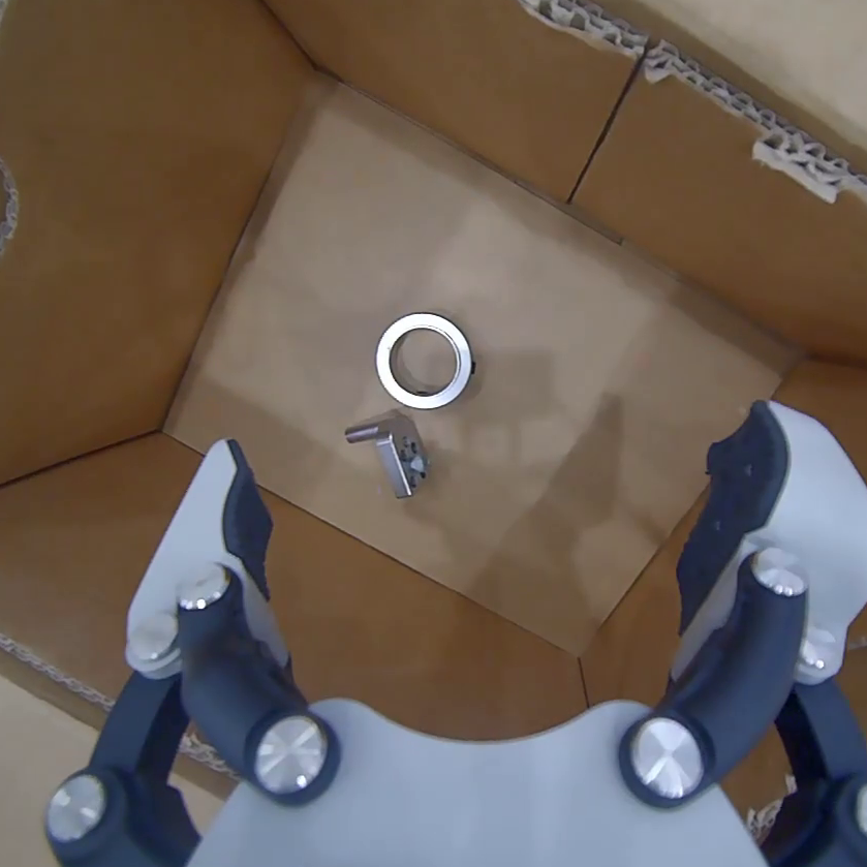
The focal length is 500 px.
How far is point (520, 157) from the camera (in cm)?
21.3
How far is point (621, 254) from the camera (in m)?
0.251
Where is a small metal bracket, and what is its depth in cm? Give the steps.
Location: (401, 452)
Edge pixels: (370, 419), (422, 480)
Size in pixels = sqrt((422 - 370)**2 + (480 - 419)**2) = 80 px
Physical size ~ 4.2 cm
Depth = focal length * physical size / size in pixels = 500 * 4.2 / 80 = 26.2 cm
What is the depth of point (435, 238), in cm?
25.2
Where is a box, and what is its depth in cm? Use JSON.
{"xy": [217, 137], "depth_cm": 19.8}
